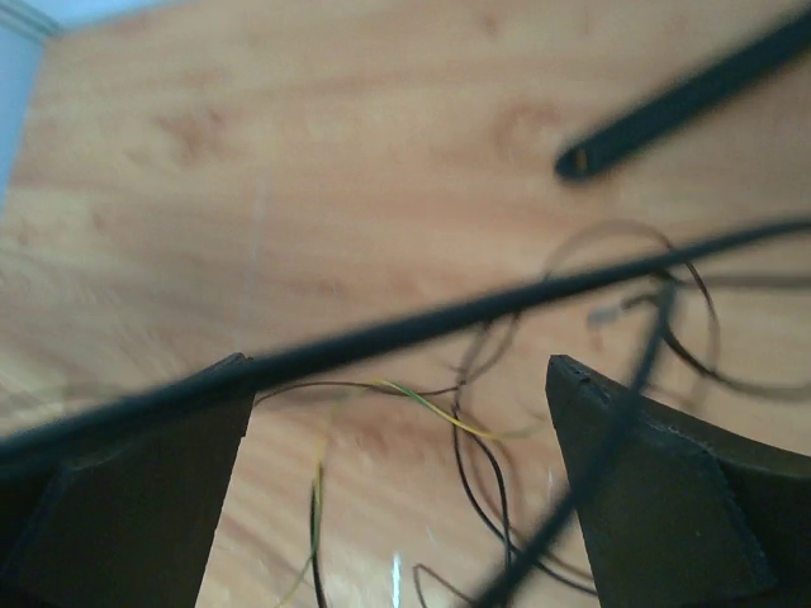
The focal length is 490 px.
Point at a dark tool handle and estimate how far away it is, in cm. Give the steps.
Position in the image: (716, 82)
Endpoints: (678, 82), (698, 115)
Size in the image = √((698 − 678)² + (115 − 82)²) = 39 px
Physical size ≈ 1.8 cm
Distance from the camera = focal length × physical size / size in the image = 490 × 1.8 / 39 = 22.6 cm
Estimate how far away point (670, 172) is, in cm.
22.5
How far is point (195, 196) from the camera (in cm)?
42.6
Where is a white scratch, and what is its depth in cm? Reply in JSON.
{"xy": [395, 557], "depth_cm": 26.8}
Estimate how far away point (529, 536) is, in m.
0.233
